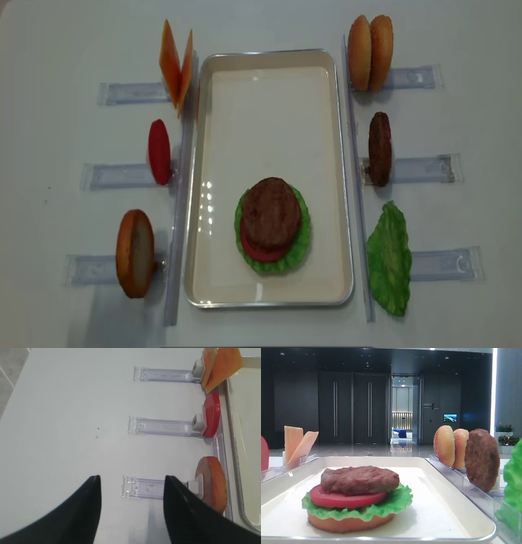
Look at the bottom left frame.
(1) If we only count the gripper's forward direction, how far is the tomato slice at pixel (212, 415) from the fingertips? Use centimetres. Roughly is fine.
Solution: 23
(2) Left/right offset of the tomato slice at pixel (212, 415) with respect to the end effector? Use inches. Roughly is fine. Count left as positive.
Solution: -6
